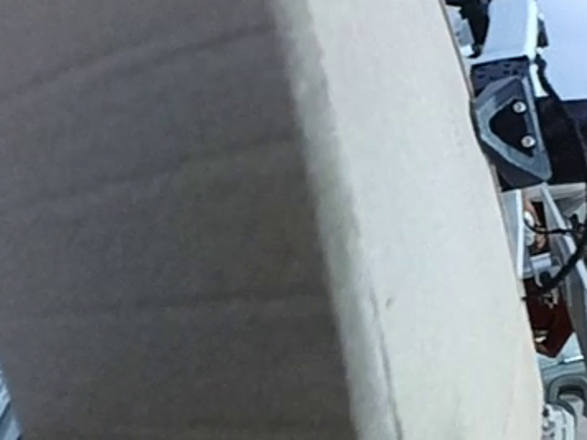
Operator: Estimate how far from the lens the point at column 286, row 139 is.
Robot: 6.0cm
Operator: Measure the point at column 286, row 139 to the point at column 490, row 135, straight line.
Robot: 26.4cm
Operator: How far off is the point at column 251, row 236 from whoever took this picture?
Robot: 6.2cm
Operator: Please report the distance between the lens and the point at column 332, row 190.
Robot: 6.0cm
Operator: Which one's further back, the point at column 490, row 135 or the point at column 197, row 175?
Robot: the point at column 490, row 135
Operator: what's the real distance the point at column 197, row 175 to the point at column 332, row 190
Robot: 1.6cm
Operator: Distance, the point at column 198, row 144 to the point at column 251, row 236?
Robot: 1.2cm
